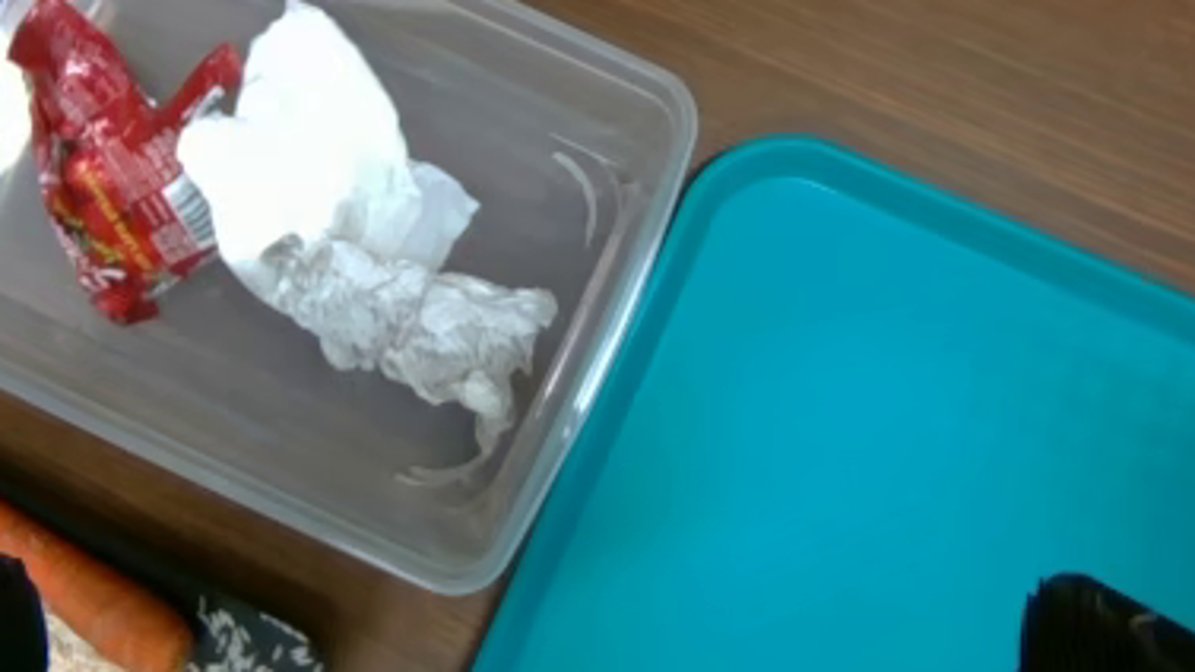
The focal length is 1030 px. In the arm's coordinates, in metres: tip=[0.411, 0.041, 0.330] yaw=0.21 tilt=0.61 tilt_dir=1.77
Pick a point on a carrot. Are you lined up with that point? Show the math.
Carrot: at (122, 616)
Where the gripper would land, going straight down: (523, 467)
Gap right in the image ≈ -0.155 m
Gap up in the image ≈ -0.062 m
Image right, in the arm's axes = (cos(yaw), sin(yaw)) = (cos(0.21), sin(0.21)) = (0.978, 0.208)
Image up, in the arm's axes = (-sin(yaw), cos(yaw)) = (-0.208, 0.978)
Move = gap right · image right + gap up · image up = -0.155 · (0.978, 0.208) + (-0.062) · (-0.208, 0.978) = (-0.139, -0.093) m
Goal = tip + move = (0.411, 0.041) + (-0.139, -0.093) = (0.272, -0.052) m
Length of the move = √((-0.139)² + (-0.093)²) = 0.167 m
Lined up (within 0.02 m)? 0.167 ≥ 0.02, so no
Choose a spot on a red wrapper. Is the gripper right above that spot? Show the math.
Red wrapper: at (128, 210)
Where the gripper would land, going straight down: (523, 467)
Gap right in the image ≈ -0.158 m
Gap up in the image ≈ 0.096 m
Image right, in the arm's axes = (cos(yaw), sin(yaw)) = (cos(0.21), sin(0.21)) = (0.978, 0.208)
Image up, in the arm's axes = (-sin(yaw), cos(yaw)) = (-0.208, 0.978)
Move = gap right · image right + gap up · image up = -0.158 · (0.978, 0.208) + 0.096 · (-0.208, 0.978) = (-0.174, 0.061) m
Goal = tip + move = (0.411, 0.041) + (-0.174, 0.061) = (0.237, 0.102) m
Length of the move = √((-0.174)² + 0.061²) = 0.184 m
Lined up (within 0.02 m)? 0.184 ≥ 0.02, so no
